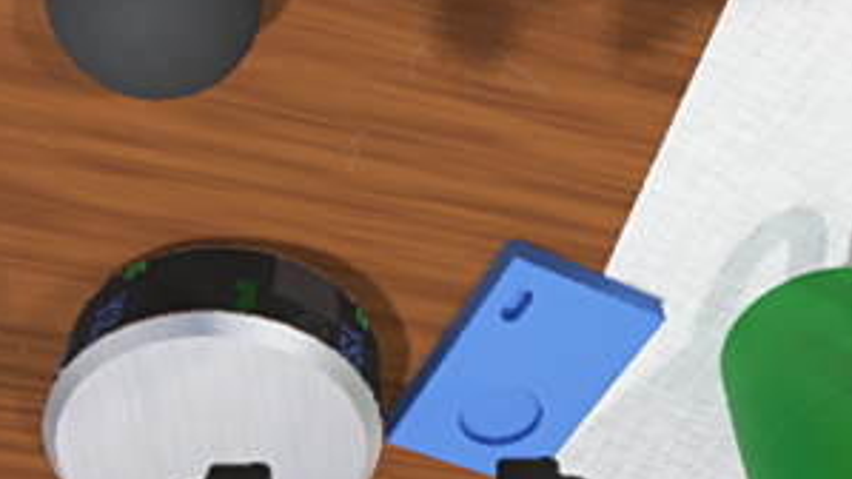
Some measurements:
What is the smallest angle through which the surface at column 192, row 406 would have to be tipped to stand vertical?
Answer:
90 deg
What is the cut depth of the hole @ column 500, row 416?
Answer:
0.4 centimetres
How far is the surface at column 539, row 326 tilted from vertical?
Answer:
90 deg
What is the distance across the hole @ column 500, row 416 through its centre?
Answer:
2.5 centimetres
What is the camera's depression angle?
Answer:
54 deg
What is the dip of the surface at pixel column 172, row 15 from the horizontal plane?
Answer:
22 deg
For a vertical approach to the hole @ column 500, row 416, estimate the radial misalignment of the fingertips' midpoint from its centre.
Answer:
12.4 centimetres
